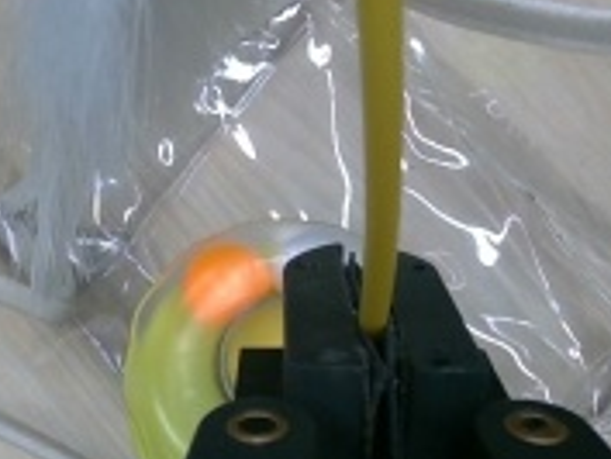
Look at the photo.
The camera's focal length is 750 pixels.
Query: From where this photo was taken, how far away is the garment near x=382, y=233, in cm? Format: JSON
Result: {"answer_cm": null}
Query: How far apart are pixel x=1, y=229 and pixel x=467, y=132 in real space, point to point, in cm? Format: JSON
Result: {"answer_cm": 21.1}
